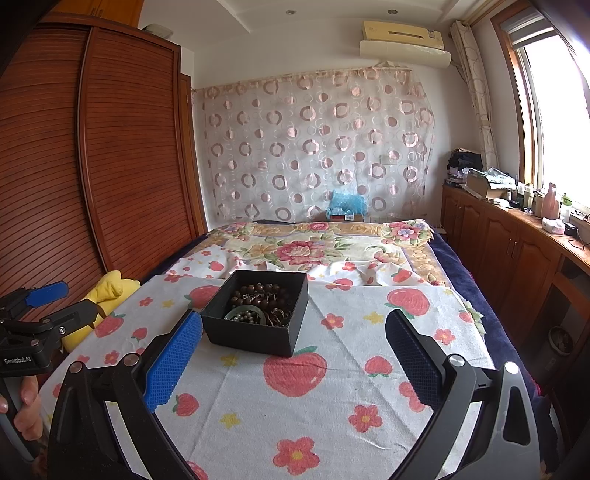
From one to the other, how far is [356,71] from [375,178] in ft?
3.53

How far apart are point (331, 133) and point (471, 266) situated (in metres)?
1.67

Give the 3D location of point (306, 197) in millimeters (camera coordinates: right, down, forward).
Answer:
(127, -497, 2172)

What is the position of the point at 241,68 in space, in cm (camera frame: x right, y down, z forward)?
(-53.2, -183.2, 173.5)

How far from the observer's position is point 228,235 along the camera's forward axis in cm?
139.9

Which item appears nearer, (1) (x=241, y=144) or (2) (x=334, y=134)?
(2) (x=334, y=134)

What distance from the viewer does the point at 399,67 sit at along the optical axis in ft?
4.73

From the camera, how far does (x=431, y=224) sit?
2.00 metres

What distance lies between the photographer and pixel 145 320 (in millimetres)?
353

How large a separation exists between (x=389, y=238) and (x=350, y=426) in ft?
4.04

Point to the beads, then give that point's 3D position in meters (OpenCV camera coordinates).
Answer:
(262, 294), at (-0.053, 0.075, 0.372)

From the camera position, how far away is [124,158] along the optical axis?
796 millimetres

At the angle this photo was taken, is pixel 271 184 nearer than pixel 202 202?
Yes

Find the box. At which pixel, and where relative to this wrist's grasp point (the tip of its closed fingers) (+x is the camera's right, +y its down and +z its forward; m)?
(258, 314), offset (-0.054, 0.062, 0.203)

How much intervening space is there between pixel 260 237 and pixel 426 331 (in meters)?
1.24

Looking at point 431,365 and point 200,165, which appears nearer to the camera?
point 431,365

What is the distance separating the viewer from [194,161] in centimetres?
214.4

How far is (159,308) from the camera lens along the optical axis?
15.29 inches

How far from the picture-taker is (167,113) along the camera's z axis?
1031 mm
